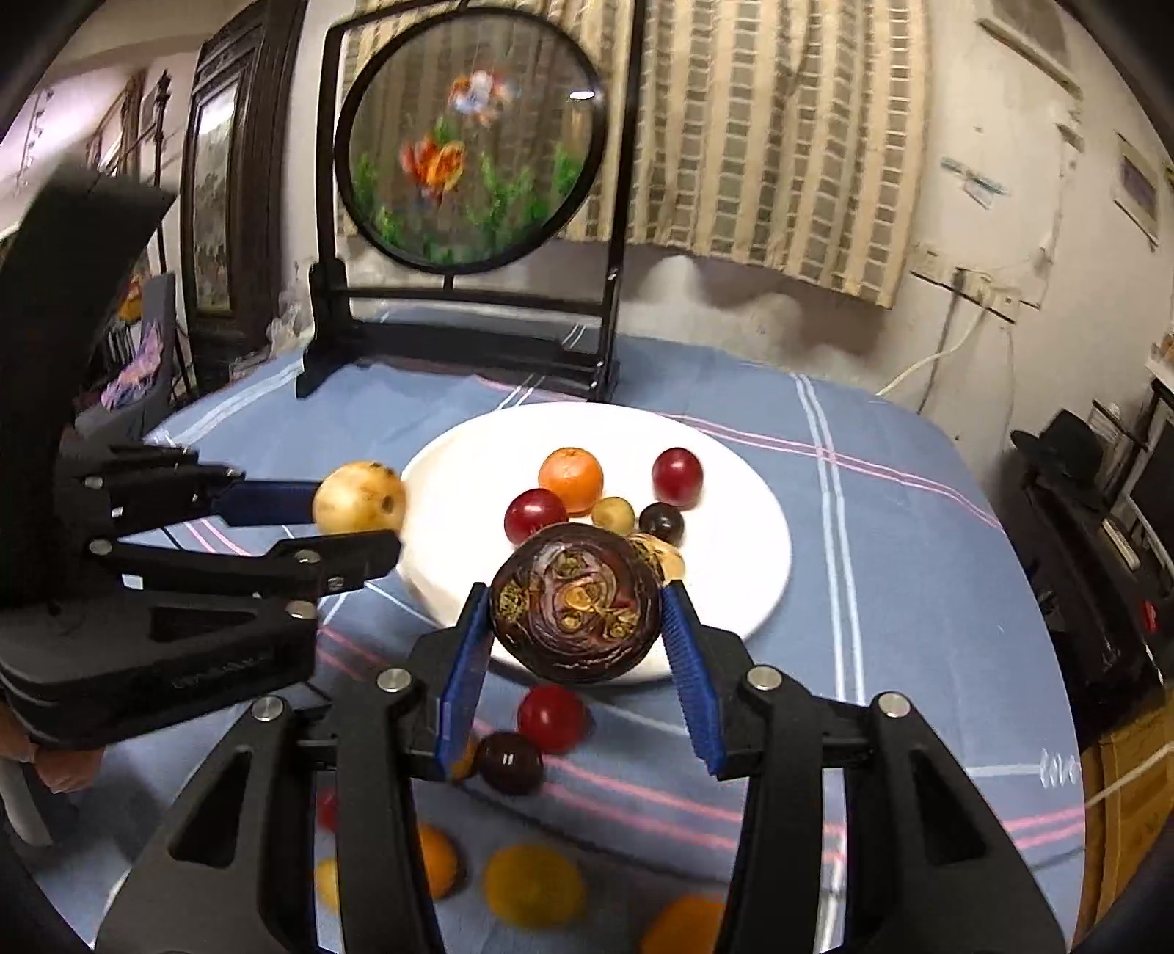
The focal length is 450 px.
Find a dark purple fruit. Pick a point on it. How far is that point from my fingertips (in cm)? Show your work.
Where the fingertips would meet: pixel (584, 603), depth ≈ 12.9 cm
Dark purple fruit: pixel (577, 594), depth ≈ 10.6 cm
Forward = object depth - fingertip depth = 10.6 - 12.9 = -2.3 cm
Right of the fingertips ≈ -0.2 cm
Down from the fingertips ≈ -0.9 cm
Distance = √(forward² + right² + down²) = √((-2.3)² + (-0.2)² + (-0.9)²) = 2.5 cm
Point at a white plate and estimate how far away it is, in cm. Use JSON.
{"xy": [462, 481], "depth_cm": 32.0}
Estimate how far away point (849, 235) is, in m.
0.686
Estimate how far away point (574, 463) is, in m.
0.297
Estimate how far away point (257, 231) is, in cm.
101.8
